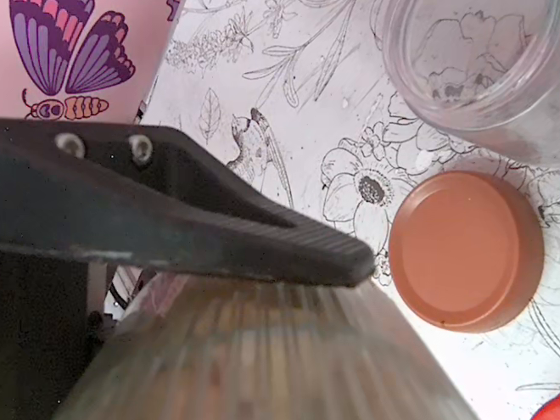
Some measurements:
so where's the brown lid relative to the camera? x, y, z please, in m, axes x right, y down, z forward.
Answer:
[0.110, 0.025, 0.308]
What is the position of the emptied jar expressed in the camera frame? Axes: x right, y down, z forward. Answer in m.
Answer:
[0.095, -0.044, 0.208]
